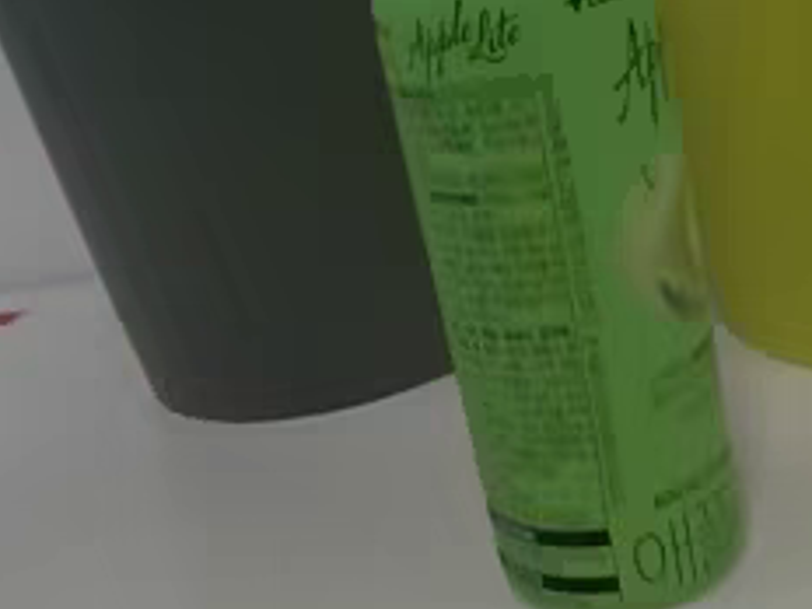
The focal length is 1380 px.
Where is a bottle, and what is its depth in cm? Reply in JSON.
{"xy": [519, 47], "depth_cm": 28.0}
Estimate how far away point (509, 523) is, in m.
0.334
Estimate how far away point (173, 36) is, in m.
0.428
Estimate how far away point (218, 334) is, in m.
0.478
